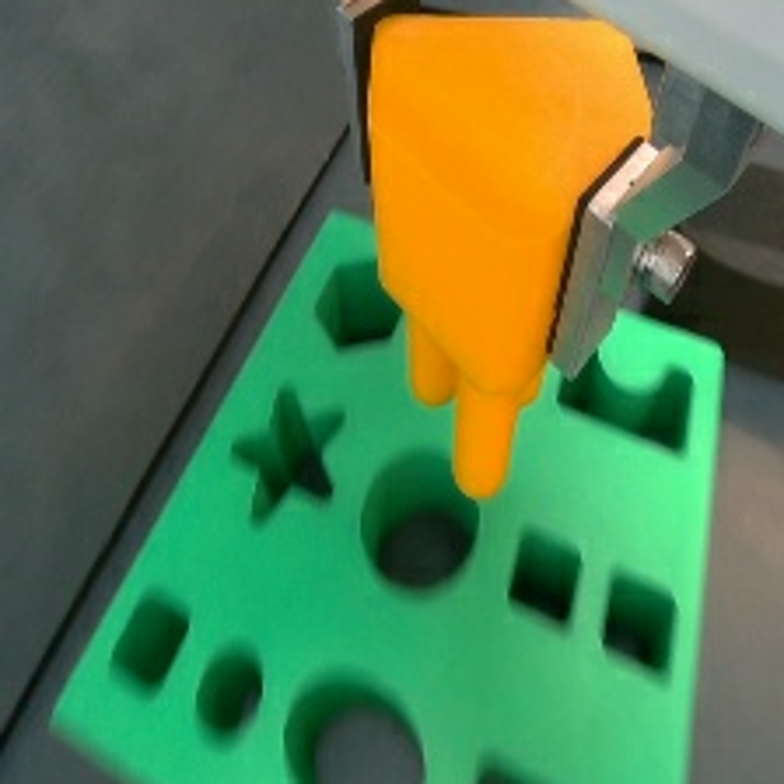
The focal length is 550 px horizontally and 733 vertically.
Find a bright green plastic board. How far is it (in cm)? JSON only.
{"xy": [561, 652], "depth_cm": 21.4}
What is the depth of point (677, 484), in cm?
24.4
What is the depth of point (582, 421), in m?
0.261
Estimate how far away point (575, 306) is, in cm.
12.4
